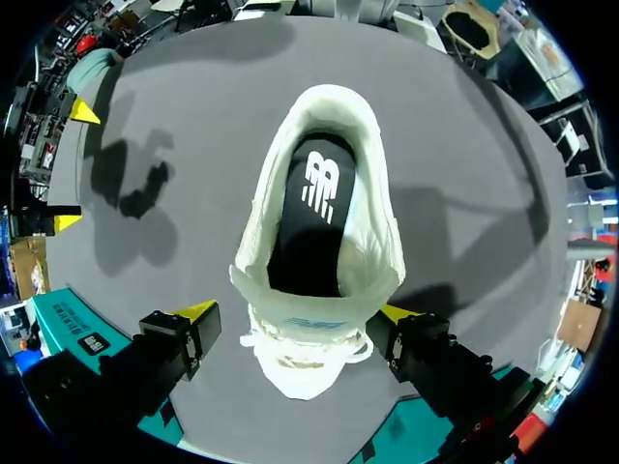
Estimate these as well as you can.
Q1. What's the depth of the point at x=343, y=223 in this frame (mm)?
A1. 173 millimetres

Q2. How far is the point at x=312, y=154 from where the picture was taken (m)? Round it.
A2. 0.17 metres

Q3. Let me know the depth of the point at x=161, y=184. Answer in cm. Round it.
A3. 22 centimetres

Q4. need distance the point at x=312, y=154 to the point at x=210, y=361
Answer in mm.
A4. 289 millimetres

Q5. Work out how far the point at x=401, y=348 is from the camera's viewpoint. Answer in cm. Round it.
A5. 7 centimetres

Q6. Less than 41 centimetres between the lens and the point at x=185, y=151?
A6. yes

